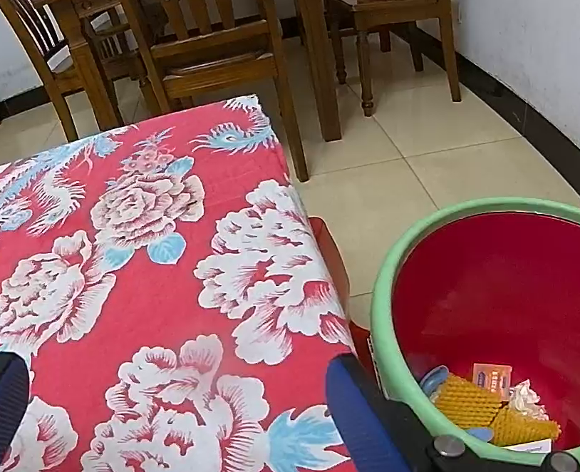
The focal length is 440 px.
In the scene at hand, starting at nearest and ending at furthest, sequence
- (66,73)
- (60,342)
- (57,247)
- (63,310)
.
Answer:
(60,342), (63,310), (57,247), (66,73)

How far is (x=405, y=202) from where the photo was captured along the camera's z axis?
1.224m

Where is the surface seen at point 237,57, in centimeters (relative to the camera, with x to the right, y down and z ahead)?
(-12.1, -47.2, 109.0)

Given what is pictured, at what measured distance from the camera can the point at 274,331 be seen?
271 mm

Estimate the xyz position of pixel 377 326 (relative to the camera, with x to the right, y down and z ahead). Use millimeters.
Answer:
(61, 61, 292)

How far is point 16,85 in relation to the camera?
230.5 centimetres

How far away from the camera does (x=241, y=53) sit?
1103mm

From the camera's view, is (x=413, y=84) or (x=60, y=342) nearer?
(x=60, y=342)

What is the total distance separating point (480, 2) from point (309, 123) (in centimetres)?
84.7

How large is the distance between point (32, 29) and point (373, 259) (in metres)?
1.386

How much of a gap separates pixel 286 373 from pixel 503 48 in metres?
1.557

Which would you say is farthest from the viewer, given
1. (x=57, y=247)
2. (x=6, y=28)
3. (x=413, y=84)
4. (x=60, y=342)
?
(x=6, y=28)

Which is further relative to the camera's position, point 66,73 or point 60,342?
point 66,73

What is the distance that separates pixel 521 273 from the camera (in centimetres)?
39.1

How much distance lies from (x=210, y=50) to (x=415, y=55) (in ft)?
3.883

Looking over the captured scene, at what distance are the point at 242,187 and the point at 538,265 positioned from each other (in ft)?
0.978

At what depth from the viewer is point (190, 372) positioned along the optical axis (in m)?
0.253

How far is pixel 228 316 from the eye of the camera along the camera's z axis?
284 millimetres

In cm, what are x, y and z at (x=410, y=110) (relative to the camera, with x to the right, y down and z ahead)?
(48.1, -47.4, 160.7)

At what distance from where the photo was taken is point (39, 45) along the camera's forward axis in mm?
1302

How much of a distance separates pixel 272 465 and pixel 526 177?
1.317 meters

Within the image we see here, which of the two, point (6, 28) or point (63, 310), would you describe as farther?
point (6, 28)

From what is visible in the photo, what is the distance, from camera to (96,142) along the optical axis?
0.526 metres
